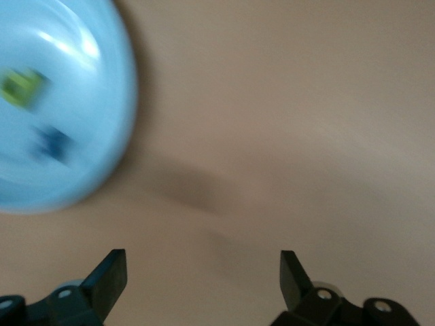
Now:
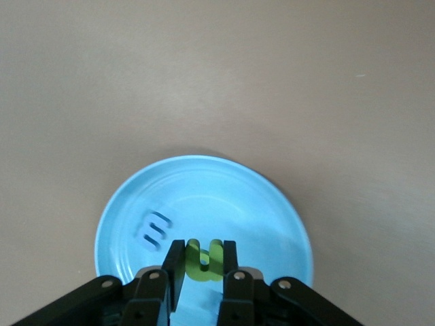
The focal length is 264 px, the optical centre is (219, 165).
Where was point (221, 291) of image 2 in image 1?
[48, 124]
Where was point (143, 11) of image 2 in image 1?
out of view
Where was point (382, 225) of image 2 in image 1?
[223, 9]
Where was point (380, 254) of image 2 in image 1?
[225, 49]
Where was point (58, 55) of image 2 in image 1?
out of view
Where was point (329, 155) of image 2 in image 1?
out of view
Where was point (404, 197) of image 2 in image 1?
out of view
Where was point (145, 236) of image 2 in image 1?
out of view
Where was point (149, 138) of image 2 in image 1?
out of view
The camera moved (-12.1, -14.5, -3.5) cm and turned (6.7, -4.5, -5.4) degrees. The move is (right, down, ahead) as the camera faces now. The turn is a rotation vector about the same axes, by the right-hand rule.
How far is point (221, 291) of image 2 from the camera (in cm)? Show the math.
In image 1: (48, 124)
Lens distortion: small
Corrected for the turn = (48, 124) rotated by (-6.7, 4.5, 5.4) degrees = (81, 142)
Shift in y = 142 - 291 = -149 px
Pixels from centre = 142 - 165 = -23 px
Depth = (focal length * move down - pixels from centre * move ahead) / shift = (264 * (-14.5) - (-23) * (-3.5)) / (-149) = (-3828 - 80.5) / (-149) = -3908.5 / (-149) = 26.2 cm
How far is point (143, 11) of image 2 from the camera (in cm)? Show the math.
In image 1: out of view, so can't triangulate
Depth by eye ~ 24.9 cm
